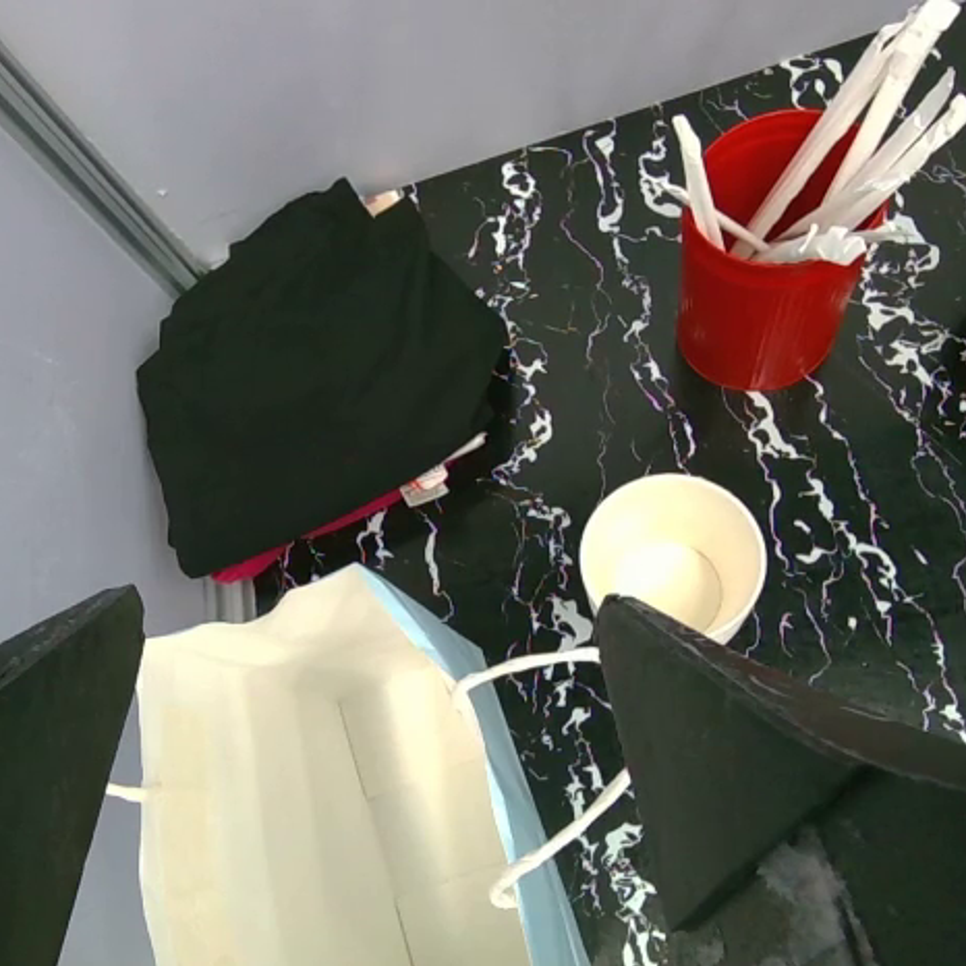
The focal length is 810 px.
The estimated width of the folded black cloth is 28.6 cm.
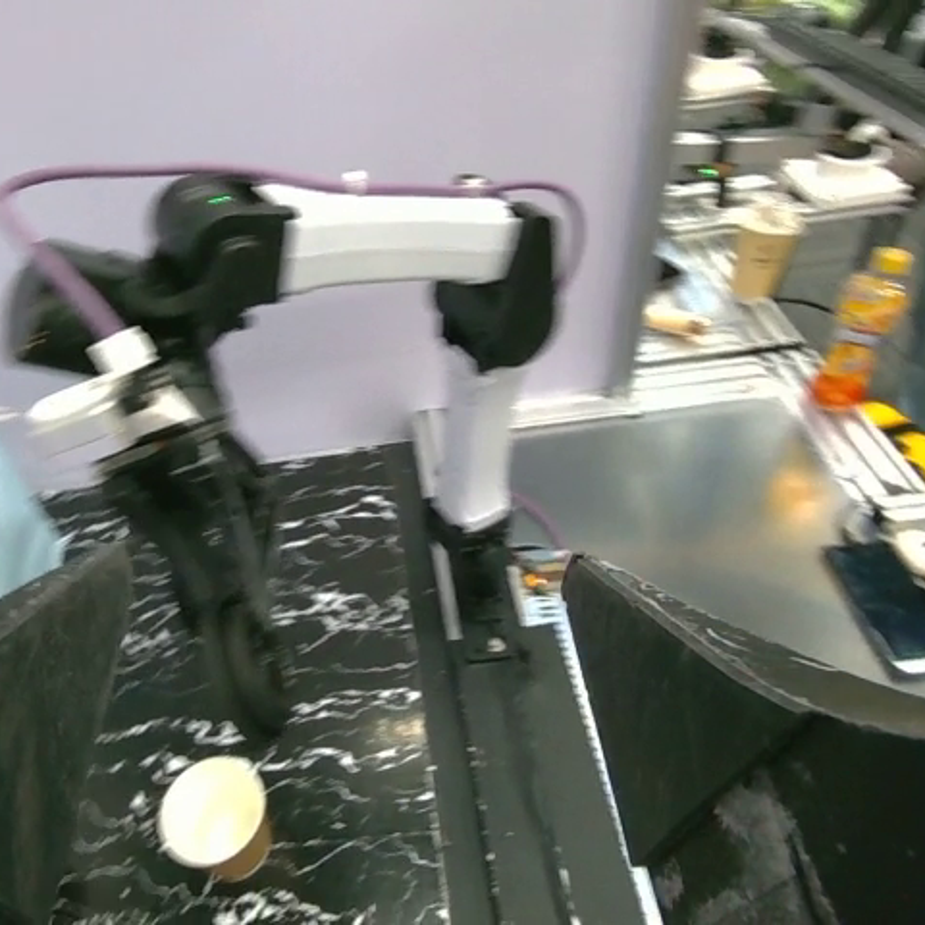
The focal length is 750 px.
The estimated width of the paper cup is 9.3 cm.
